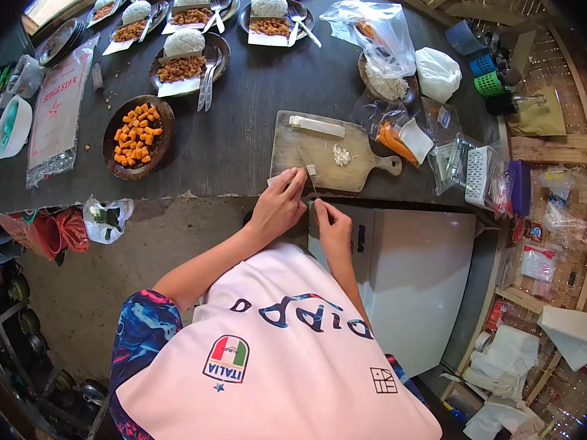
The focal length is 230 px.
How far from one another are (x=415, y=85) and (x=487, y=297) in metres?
0.931

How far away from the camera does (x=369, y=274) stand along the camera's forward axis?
2.320 feet

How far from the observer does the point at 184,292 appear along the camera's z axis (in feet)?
1.193

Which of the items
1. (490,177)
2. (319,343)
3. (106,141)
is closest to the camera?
(319,343)

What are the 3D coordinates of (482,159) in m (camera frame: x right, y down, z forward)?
(0.599, -0.203, 0.507)

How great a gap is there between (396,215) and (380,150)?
228 mm

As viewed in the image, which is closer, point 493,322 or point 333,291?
point 333,291

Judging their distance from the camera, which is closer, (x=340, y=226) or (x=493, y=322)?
(x=340, y=226)

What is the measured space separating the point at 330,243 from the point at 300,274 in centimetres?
8.2

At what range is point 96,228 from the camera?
86.1 centimetres

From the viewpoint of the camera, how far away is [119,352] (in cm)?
17.2

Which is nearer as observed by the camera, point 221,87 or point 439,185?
point 221,87

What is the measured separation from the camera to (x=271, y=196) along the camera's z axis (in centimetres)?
42.7

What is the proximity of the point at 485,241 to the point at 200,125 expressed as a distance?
114.0cm

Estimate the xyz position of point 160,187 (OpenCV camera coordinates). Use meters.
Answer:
(-0.286, -0.073, 0.421)

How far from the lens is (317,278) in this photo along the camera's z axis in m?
0.390

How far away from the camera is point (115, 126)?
359mm

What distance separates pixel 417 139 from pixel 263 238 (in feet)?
1.560

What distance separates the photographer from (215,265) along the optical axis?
1.312ft

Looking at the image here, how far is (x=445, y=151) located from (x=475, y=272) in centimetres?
63.5

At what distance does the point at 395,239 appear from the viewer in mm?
658

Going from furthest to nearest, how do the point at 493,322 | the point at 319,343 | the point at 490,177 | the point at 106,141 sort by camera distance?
the point at 493,322 → the point at 490,177 → the point at 106,141 → the point at 319,343

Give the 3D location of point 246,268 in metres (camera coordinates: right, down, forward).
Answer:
(-0.083, 0.085, 0.389)
